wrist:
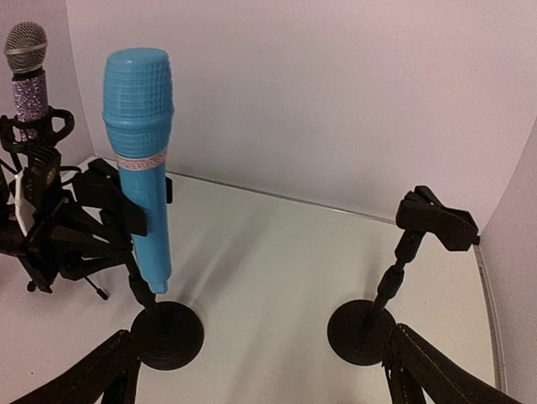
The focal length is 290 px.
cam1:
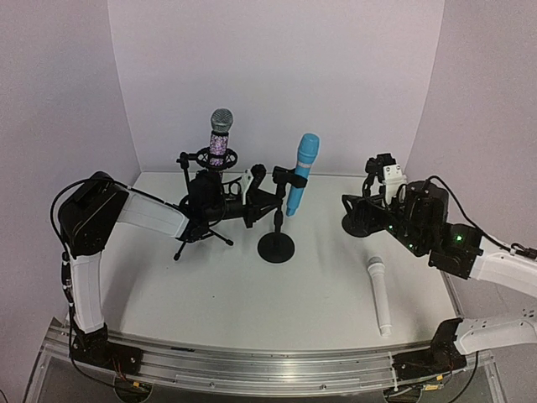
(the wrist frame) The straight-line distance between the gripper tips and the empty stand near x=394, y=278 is 25 centimetres.
